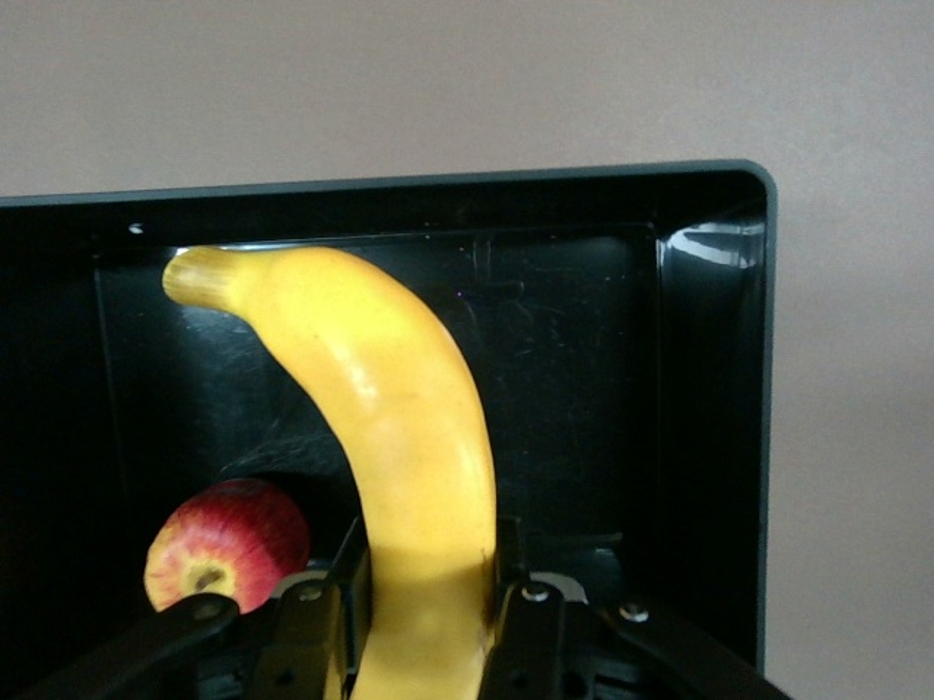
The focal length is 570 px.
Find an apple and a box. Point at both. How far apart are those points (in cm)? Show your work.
Apple: at (235, 538), depth ≈ 25.2 cm
Box: at (601, 295), depth ≈ 29.6 cm
Offset in the image plane ≈ 20.8 cm
Depth offset = 29.6 - 25.2 = 4.4 cm
Straight-line distance = sqrt(offset in the image plane^2 + depth offset^2) = sqrt(20.8^2 + 4.4^2) = 21.3 cm
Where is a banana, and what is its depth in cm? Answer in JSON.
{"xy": [374, 358], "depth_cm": 12.9}
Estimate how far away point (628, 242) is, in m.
0.292
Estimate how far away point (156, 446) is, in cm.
31.3
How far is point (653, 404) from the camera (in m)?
0.303
